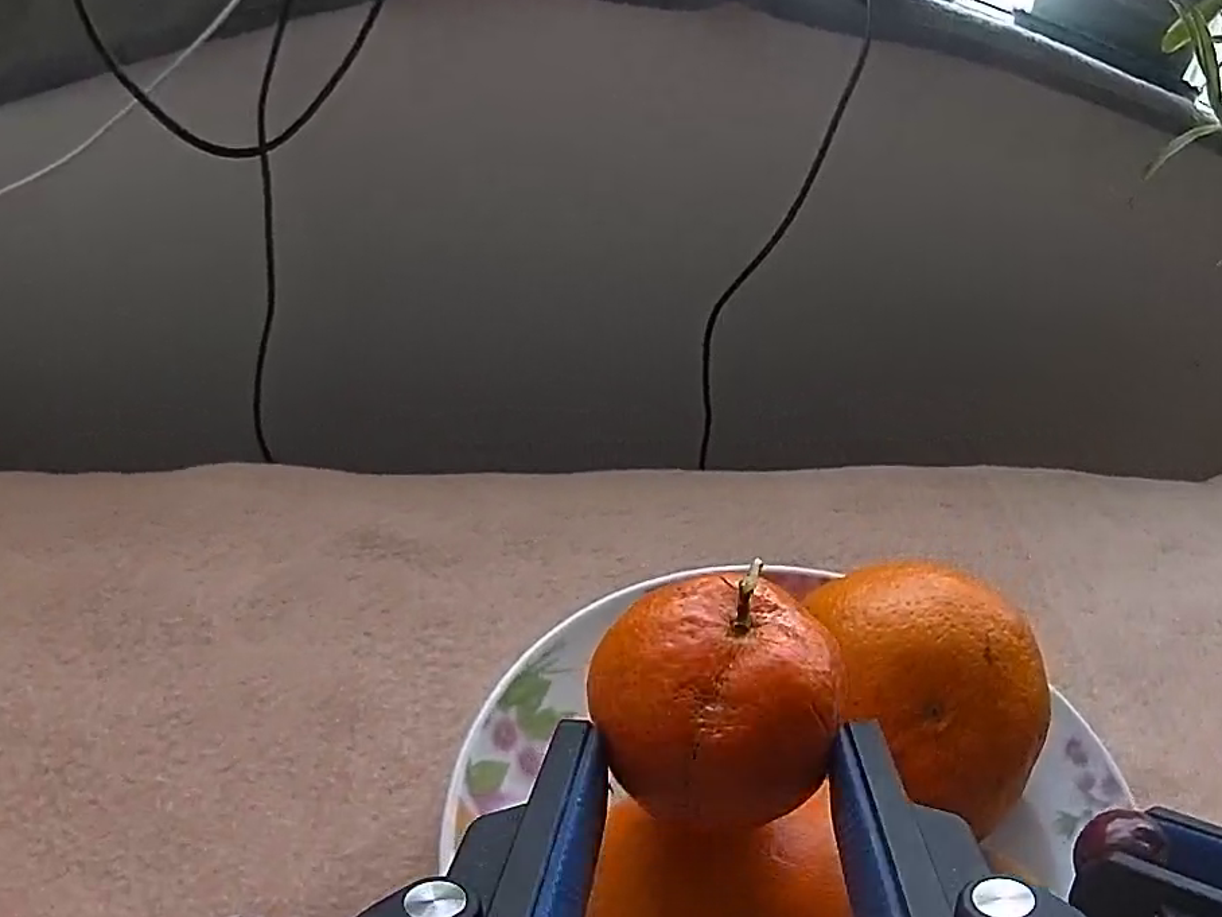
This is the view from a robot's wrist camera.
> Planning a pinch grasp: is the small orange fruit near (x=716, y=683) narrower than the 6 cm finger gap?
yes
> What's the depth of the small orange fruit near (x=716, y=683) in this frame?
112 mm
